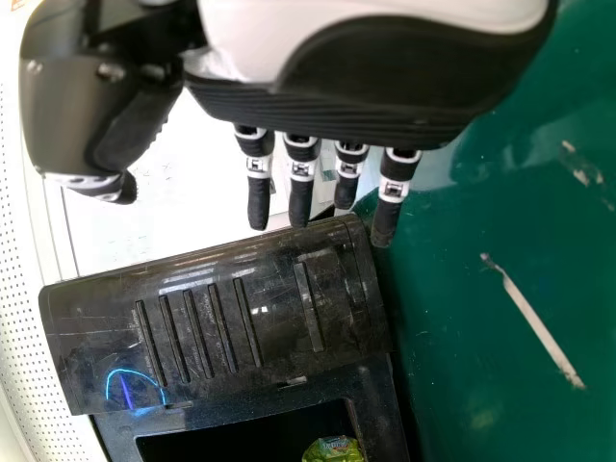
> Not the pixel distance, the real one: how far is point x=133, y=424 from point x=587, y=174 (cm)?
They're about 33.2 cm apart.
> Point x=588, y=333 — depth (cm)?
About 8.9 cm.
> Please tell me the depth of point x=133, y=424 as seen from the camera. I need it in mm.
229 mm from the camera.
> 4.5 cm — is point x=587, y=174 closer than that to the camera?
no
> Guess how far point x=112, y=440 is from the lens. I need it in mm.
227 mm.
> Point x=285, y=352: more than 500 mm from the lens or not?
no
